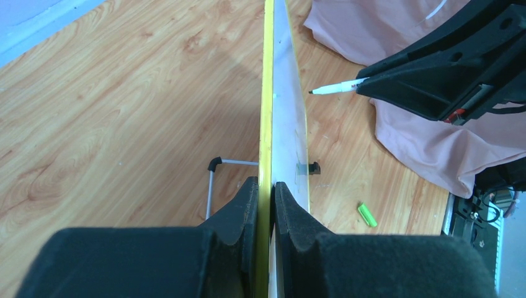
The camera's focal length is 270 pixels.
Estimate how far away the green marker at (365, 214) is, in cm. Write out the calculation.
True span: about 4.2 cm
Edges: (359, 205), (374, 227)
Span in pixels = sqrt((374 - 359)^2 + (227 - 205)^2) = 27 px
Depth = focal length * true span / span in pixels = 270 * 4.2 / 27 = 42.0 cm
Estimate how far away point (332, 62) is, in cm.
54.4
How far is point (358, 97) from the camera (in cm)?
53.1
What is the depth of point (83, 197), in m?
0.329
